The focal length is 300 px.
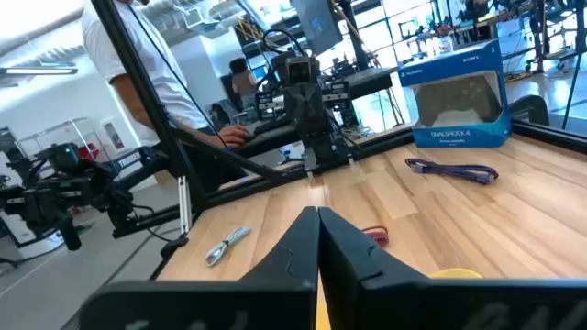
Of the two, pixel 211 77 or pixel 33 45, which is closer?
pixel 33 45

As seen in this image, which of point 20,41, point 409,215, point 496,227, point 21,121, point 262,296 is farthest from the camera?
point 21,121

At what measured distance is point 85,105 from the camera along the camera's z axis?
15.973 ft

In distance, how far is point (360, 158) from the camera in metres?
0.749

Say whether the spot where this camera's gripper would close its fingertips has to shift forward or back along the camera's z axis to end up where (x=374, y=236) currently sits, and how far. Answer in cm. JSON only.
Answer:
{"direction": "forward", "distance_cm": 30.7}

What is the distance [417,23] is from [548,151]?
5021 mm

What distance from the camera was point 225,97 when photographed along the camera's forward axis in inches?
220.80

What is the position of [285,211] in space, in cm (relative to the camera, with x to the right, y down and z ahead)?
(-1.1, 9.1, 61.4)

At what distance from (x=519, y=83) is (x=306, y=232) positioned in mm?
4780

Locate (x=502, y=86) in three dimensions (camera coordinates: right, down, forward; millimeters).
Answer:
(387, -148, 539)

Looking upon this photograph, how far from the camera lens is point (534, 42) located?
4.045m

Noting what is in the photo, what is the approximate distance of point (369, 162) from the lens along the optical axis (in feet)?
2.314

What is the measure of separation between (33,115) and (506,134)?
20.365 ft

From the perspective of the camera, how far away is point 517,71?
4.066 metres

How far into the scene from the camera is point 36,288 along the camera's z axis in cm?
295.4

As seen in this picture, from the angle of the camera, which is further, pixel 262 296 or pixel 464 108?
pixel 464 108

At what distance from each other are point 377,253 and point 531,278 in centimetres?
30.7

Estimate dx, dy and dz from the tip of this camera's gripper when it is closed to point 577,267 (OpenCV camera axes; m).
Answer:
(0.255, 0.074, 0.164)

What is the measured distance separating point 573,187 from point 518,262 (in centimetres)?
16.7

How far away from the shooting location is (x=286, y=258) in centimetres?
6.7

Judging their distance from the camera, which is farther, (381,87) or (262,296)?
(381,87)

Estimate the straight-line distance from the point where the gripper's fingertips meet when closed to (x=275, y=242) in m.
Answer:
0.420

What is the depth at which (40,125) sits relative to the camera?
4.778 metres

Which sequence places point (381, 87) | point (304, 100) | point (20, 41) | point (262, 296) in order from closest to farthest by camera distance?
point (262, 296), point (304, 100), point (381, 87), point (20, 41)

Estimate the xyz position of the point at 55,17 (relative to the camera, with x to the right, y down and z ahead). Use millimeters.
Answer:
(-3202, -2035, 4011)

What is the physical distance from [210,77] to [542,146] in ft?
18.272

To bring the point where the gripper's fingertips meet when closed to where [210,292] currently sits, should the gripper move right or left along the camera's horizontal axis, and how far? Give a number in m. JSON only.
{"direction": "left", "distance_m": 0.020}
